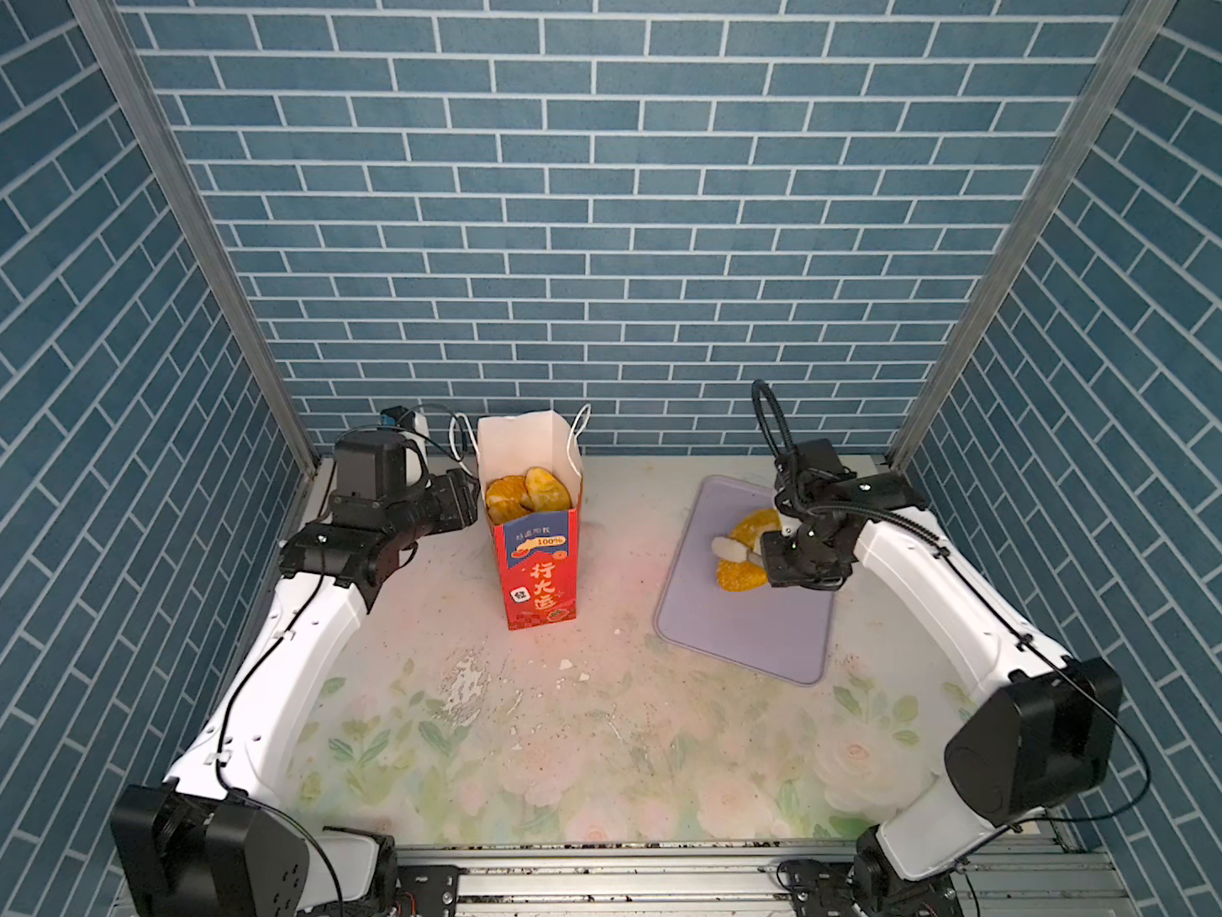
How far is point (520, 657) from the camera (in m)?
0.968
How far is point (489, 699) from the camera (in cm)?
92.4
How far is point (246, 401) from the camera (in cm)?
107.4
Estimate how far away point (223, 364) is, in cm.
100.0
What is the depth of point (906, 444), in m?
1.251
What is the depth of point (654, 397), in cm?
117.2
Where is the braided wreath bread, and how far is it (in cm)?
(503, 504), 96.5 cm
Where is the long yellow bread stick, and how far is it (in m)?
(543, 492), 0.987 m
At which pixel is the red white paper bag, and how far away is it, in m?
(528, 467), 1.025 m
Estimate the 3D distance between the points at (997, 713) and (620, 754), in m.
0.526
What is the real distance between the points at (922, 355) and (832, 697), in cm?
63.0
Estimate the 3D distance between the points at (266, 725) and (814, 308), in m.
0.978
